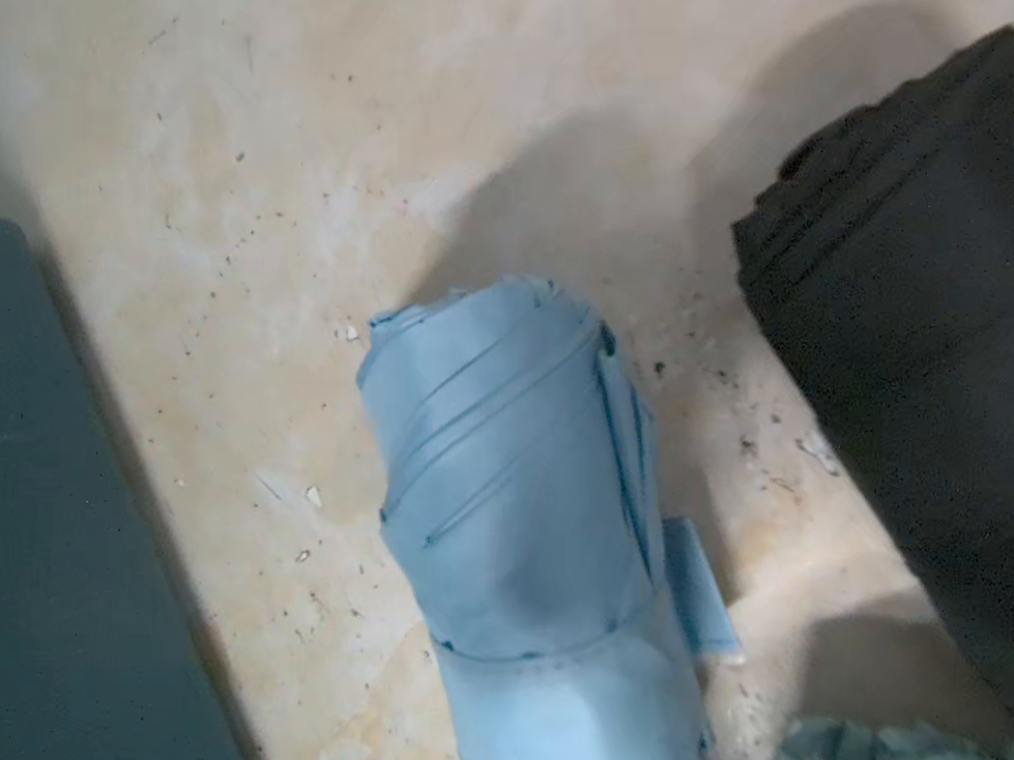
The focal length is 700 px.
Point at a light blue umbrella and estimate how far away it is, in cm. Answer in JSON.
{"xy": [566, 596], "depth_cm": 12.1}
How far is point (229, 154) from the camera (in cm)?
19.3
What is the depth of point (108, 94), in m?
0.201
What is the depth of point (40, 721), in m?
0.155
